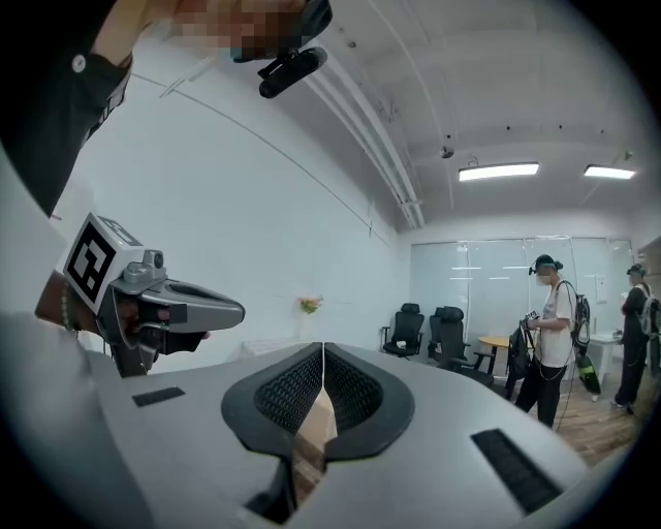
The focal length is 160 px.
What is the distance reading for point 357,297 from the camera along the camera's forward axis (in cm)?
182.3

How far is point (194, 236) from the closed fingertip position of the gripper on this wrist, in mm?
936

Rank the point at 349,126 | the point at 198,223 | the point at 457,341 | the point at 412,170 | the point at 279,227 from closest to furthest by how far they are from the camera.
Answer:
the point at 198,223
the point at 279,227
the point at 349,126
the point at 457,341
the point at 412,170

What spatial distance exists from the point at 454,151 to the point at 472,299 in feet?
7.92

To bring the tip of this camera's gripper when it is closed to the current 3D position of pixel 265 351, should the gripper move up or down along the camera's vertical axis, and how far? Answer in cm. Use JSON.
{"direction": "down", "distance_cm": 42.7}

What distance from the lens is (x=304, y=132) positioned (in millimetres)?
1234

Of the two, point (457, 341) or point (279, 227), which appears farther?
point (457, 341)

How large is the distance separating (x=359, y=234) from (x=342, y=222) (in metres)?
0.36

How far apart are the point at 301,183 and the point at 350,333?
1.64 meters

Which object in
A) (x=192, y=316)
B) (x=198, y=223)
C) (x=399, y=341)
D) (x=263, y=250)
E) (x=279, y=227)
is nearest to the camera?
(x=192, y=316)

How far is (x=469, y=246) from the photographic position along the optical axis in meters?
2.22

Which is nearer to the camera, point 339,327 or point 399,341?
point 339,327

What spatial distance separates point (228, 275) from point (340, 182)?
1.45 m

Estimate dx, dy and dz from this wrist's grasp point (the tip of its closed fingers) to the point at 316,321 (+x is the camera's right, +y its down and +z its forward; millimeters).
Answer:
(-104, 463, 1212)

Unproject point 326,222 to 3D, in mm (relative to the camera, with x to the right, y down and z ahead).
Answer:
(-22, -385, 1446)

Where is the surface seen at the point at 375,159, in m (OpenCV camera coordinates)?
(0.534, -1.198, 1.568)

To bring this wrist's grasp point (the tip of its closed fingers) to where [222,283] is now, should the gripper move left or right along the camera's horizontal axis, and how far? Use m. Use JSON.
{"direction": "left", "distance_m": 0.603}

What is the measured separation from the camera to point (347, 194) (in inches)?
67.76

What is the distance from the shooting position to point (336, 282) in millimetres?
1526

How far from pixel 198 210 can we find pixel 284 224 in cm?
57.3

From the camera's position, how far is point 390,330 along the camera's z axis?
2628mm

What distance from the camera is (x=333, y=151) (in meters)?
1.55

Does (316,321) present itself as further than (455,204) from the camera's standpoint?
No

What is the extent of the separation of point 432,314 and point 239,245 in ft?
9.82

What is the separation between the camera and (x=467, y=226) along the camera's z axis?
2278mm

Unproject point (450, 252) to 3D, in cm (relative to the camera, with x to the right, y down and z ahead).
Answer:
(221.9, -19.4, 241.9)

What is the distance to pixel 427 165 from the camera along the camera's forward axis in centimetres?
222.2
